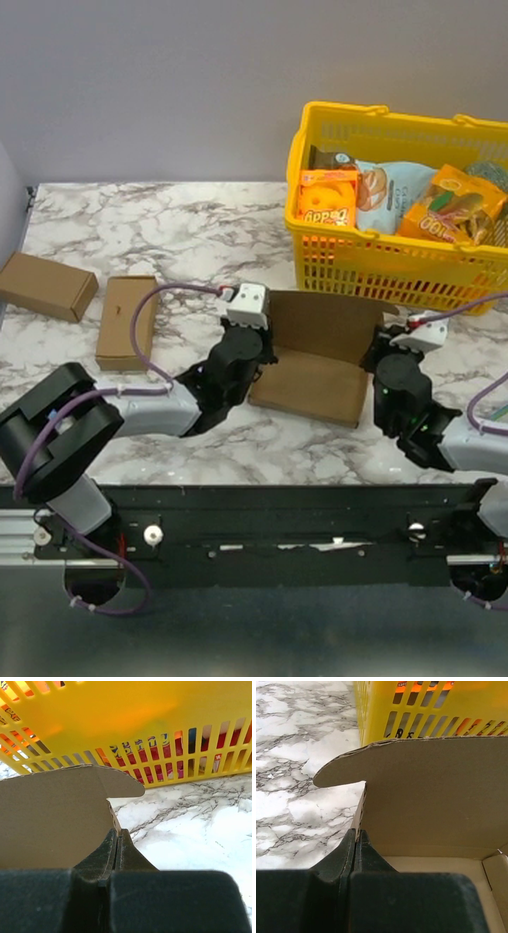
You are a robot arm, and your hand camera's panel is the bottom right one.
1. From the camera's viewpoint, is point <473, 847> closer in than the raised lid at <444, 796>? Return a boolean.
False
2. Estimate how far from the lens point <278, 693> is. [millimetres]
340 millimetres.
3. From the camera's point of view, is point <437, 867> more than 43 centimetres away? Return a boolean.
False
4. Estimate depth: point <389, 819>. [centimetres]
18 centimetres.
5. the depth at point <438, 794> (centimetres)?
16 centimetres.
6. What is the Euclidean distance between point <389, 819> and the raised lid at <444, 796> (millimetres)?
50 millimetres.
